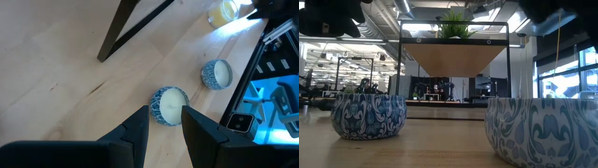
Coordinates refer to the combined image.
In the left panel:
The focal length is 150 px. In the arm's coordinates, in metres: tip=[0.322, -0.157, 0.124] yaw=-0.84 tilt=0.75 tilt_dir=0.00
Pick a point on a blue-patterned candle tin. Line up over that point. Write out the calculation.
Blue-patterned candle tin: pixel (169, 106)
Going straight down, the gripper lands at: (110, 112)
Gap right in the image ≈ 0.080 m
Gap up in the image ≈ 0.009 m
Image right, in the arm's axes = (cos(yaw), sin(yaw)) = (cos(-0.84), sin(-0.84)) = (0.667, -0.745)
Image up, in the arm's axes = (-sin(yaw), cos(yaw)) = (0.745, 0.667)
Move = gap right × image right + gap up × image up = 0.080 × (0.667, -0.745) + 0.009 × (0.745, 0.667) = (0.060, -0.054) m
Target = tip + move = (0.322, -0.157) + (0.060, -0.054) = (0.382, -0.211) m
Length of the move = √(0.060² + (-0.054)²) = 0.081 m
Already lined up (within 0.02 m)? 0.081 ≥ 0.02, so no
